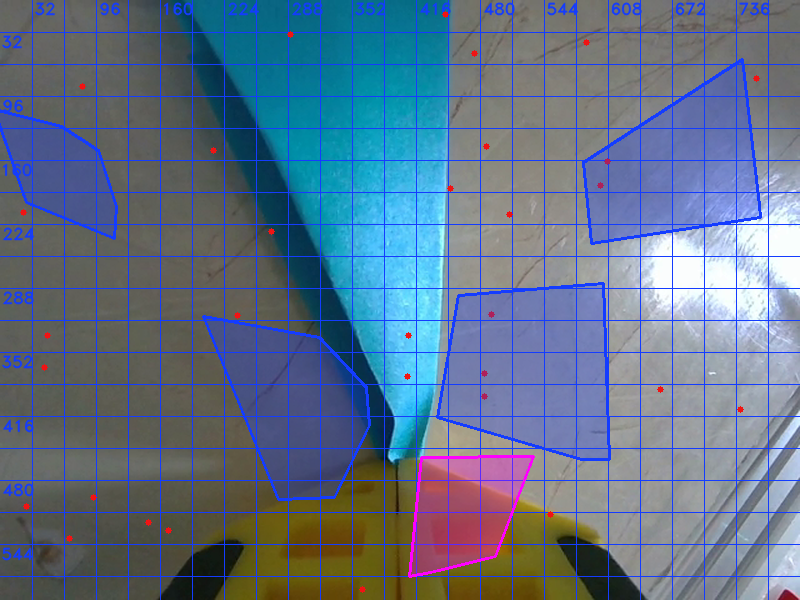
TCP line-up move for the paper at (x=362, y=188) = 0 inches left, 2 inches up
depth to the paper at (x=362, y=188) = 3 inches
